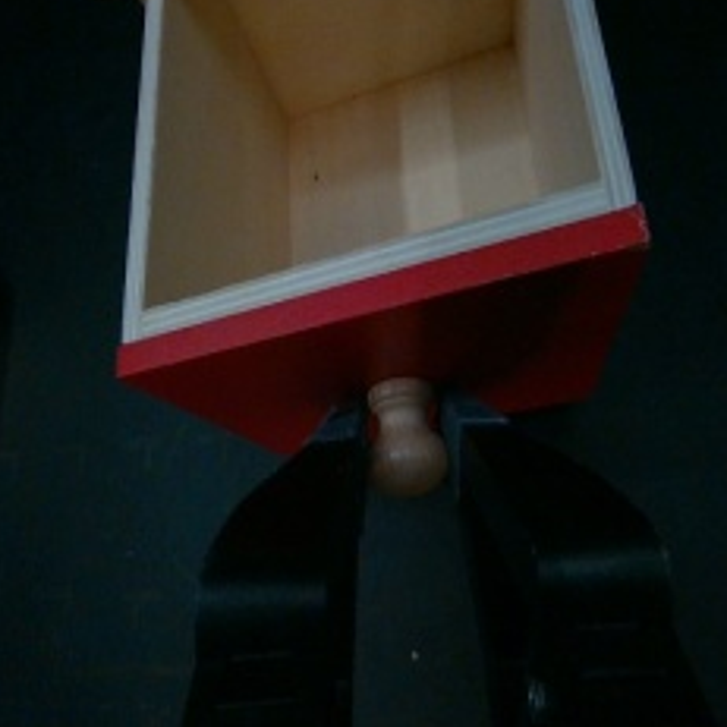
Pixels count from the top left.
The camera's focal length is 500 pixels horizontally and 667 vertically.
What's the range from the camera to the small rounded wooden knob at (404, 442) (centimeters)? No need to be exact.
12cm.
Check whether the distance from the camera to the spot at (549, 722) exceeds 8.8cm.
Nope.
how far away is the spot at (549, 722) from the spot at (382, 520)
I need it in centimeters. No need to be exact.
12cm.
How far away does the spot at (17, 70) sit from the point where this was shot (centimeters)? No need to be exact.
31cm.
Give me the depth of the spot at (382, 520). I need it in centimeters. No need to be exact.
19cm.
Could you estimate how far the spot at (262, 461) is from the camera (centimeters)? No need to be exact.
21cm.
